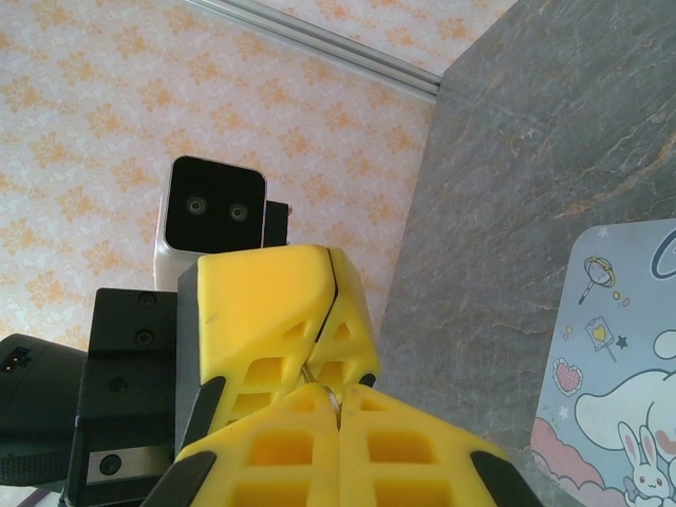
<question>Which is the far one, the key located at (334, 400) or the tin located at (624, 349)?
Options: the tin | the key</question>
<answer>the tin</answer>
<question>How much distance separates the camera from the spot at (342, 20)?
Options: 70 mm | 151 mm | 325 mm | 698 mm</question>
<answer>698 mm</answer>
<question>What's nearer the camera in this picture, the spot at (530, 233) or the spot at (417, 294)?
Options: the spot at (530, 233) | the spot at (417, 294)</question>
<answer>the spot at (530, 233)</answer>
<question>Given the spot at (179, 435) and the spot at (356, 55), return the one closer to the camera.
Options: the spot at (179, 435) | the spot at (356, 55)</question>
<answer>the spot at (179, 435)</answer>
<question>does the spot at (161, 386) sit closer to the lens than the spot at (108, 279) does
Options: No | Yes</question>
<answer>Yes</answer>
